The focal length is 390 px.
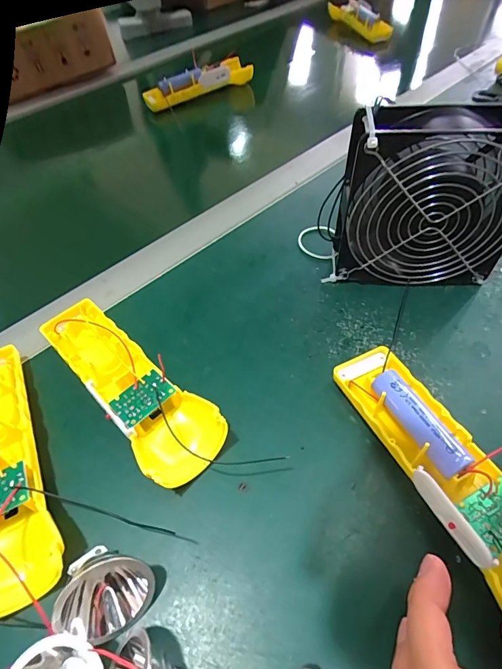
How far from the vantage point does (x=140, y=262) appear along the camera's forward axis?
35.2cm

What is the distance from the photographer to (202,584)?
201mm

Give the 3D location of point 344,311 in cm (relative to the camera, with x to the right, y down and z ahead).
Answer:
(7.4, -1.8, 30.3)

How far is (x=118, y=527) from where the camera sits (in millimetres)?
218

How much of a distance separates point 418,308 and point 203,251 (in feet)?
0.629

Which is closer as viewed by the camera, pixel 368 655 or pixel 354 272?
pixel 368 655

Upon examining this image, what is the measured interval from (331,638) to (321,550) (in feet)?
0.122

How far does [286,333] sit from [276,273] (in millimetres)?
65

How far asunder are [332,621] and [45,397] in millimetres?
226

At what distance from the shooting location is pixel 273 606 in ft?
0.635

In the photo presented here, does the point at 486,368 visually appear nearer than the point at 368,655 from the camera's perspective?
No

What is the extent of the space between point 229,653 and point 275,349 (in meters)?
0.177

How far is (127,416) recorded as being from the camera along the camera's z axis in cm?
23.1

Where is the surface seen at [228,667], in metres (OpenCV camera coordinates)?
(-0.011, 0.156, 0.180)

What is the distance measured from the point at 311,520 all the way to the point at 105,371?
6.46 inches

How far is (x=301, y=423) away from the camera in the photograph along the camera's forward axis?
25.2 centimetres

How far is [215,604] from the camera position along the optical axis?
0.643 feet

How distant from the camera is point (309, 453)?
0.784ft

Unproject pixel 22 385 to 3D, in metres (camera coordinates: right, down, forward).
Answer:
(-0.154, 0.035, 0.260)

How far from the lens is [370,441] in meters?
0.240

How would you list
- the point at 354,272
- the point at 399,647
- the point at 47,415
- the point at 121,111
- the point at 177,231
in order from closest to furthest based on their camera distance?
1. the point at 399,647
2. the point at 47,415
3. the point at 354,272
4. the point at 177,231
5. the point at 121,111

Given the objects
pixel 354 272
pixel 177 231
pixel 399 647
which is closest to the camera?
pixel 399 647

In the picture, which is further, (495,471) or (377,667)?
(495,471)
